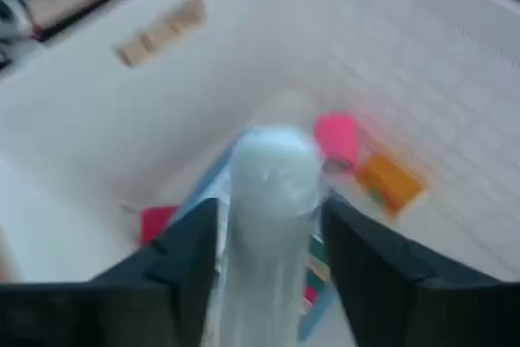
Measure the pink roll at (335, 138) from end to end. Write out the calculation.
Physical size ≈ 5.4 cm
Edge pixels: (334, 114), (336, 161)
Size in pixels = sqrt((336 - 334)^2 + (161 - 114)^2) = 47 px
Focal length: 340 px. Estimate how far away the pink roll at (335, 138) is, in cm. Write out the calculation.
Distance from the camera = focal length * physical size / size in pixels = 340 * 5.4 / 47 = 39.1 cm
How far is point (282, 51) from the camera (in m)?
0.37
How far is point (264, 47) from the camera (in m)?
0.35
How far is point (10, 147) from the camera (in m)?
0.22
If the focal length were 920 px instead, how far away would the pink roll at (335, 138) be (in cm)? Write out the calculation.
Distance from the camera = focal length * physical size / size in pixels = 920 * 5.4 / 47 = 105.7 cm
